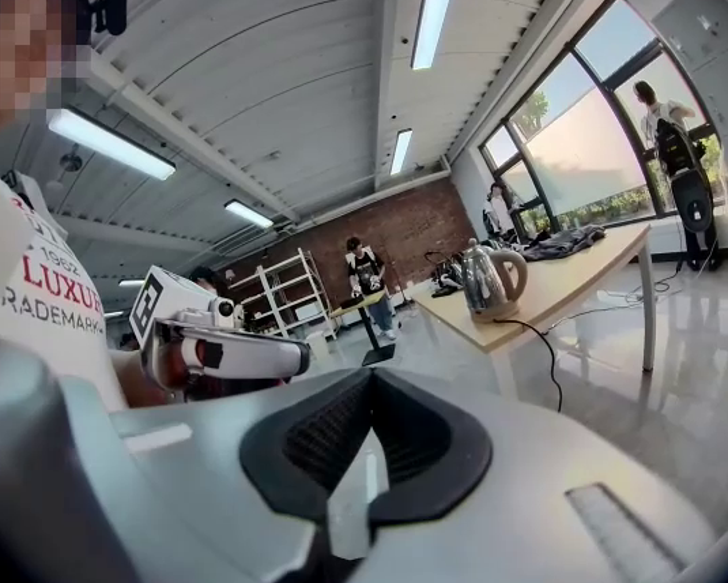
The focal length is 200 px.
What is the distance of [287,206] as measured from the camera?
3.734 m

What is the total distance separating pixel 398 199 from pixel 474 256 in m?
4.271

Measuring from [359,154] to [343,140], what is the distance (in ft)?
1.836

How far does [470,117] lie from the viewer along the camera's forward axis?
2.580 meters

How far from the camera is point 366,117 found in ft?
6.898

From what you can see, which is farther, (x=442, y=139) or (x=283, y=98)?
(x=442, y=139)

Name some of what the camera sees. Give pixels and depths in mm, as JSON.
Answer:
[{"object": "kettle", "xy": [493, 274], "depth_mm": 498}]

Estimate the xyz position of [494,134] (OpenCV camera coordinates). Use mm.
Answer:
(2413, -2867, 2712)

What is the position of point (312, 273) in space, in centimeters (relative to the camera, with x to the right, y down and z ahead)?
(-110.9, -38.3, 430.8)

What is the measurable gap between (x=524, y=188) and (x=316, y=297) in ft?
14.496

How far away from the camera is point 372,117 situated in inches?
83.74

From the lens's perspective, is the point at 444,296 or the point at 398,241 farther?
the point at 398,241

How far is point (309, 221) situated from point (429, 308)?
3999 mm

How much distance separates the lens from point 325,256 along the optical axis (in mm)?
4438

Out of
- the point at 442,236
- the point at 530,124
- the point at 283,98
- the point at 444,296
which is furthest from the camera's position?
the point at 442,236

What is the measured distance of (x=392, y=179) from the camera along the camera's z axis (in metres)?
4.132

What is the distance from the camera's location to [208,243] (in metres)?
3.740

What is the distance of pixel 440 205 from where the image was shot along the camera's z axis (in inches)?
167.31
